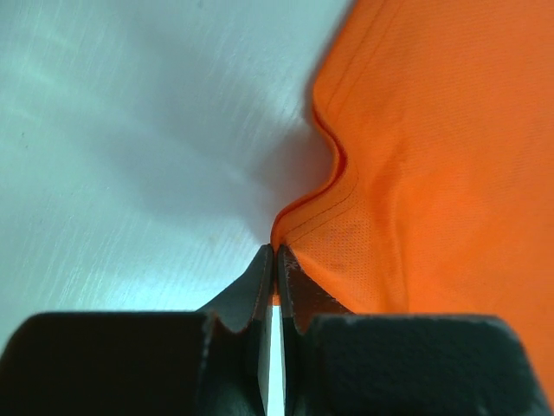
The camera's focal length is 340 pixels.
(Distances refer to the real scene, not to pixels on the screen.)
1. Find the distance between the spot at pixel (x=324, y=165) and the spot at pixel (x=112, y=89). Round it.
about 10 centimeters
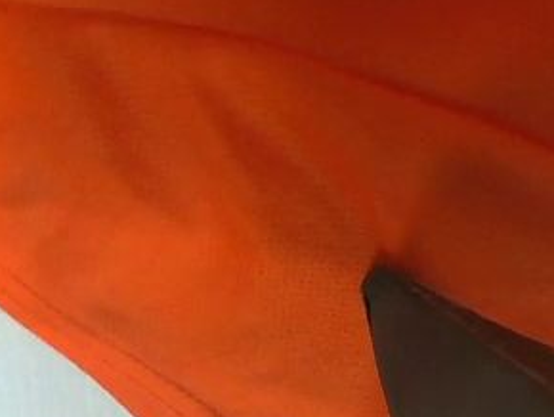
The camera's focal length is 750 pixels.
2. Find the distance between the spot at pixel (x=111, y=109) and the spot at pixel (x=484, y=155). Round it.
about 7 centimeters
